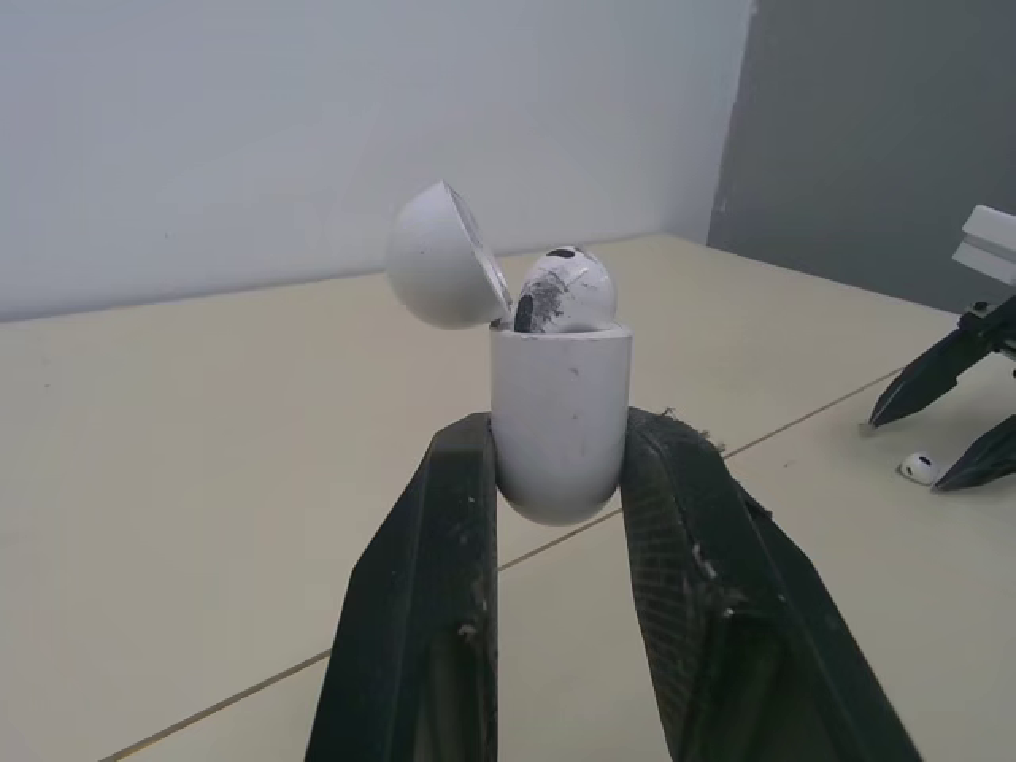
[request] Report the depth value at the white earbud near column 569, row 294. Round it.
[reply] 0.08 m
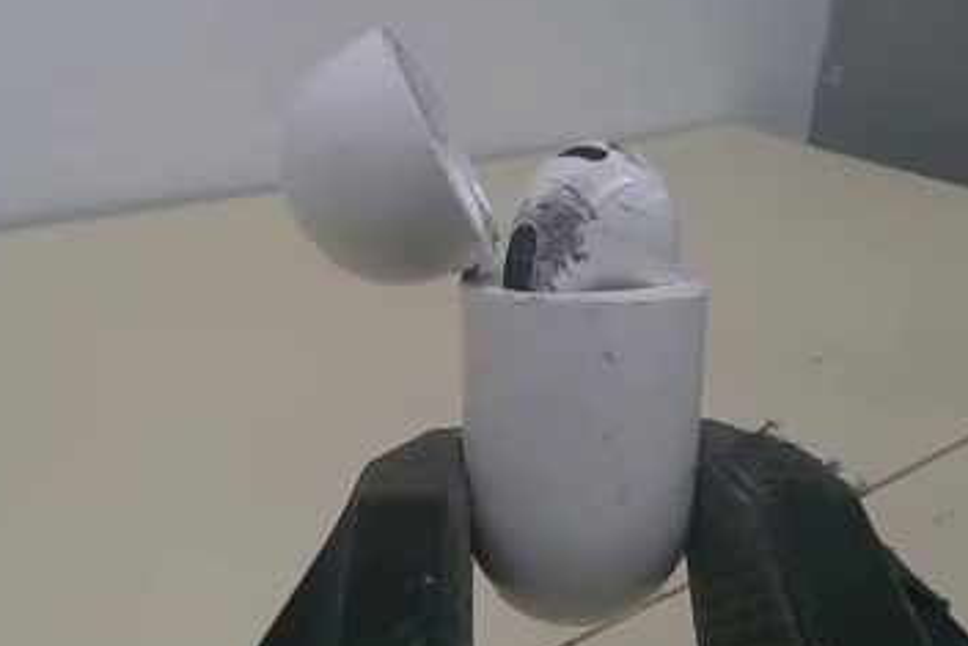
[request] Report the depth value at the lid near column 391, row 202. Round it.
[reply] 0.08 m
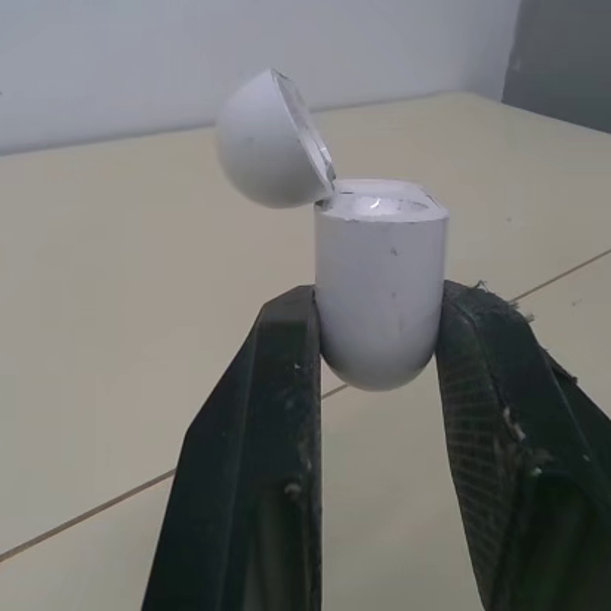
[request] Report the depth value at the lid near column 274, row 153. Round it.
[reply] 0.08 m
